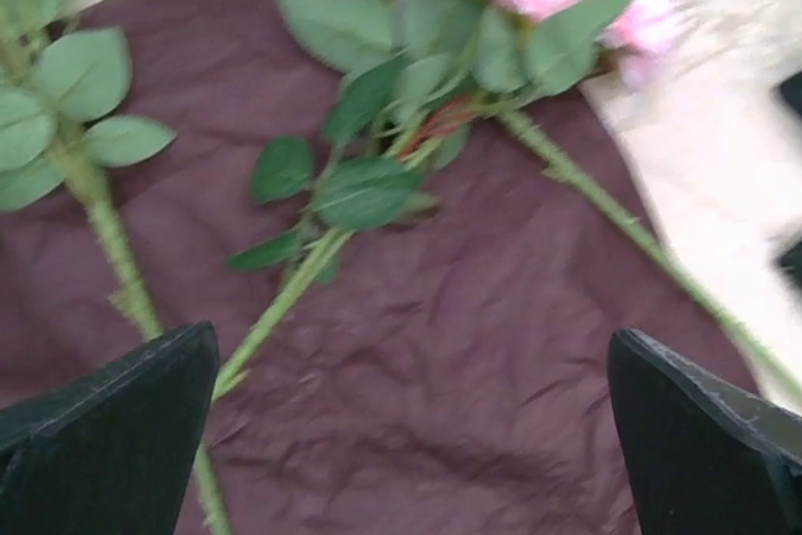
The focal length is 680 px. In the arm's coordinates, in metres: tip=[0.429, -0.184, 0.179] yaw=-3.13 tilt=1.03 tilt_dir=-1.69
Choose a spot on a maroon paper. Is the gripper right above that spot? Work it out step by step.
Maroon paper: pixel (409, 436)
Where the gripper would land: (350, 344)
Offset right in the picture ≈ 0.028 m
Offset up in the picture ≈ -0.041 m
Picture right, in the arm's axes = (cos(yaw), sin(yaw)) = (cos(-3.13), sin(-3.13)) = (-1.000, -0.012)
Picture up, in the arm's axes = (-sin(yaw), cos(yaw)) = (0.012, -1.000)
Move = offset right × picture right + offset up × picture up = 0.028 × (-1.000, -0.012) + (-0.041) × (0.012, -1.000) = (-0.028, 0.041) m
Goal = tip + move = (0.429, -0.184) + (-0.028, 0.041) = (0.401, -0.143) m
Distance to move = √((-0.028)² + 0.041²) = 0.050 m
Lined up (within 0.02 m)? 0.050 ≥ 0.02, so no
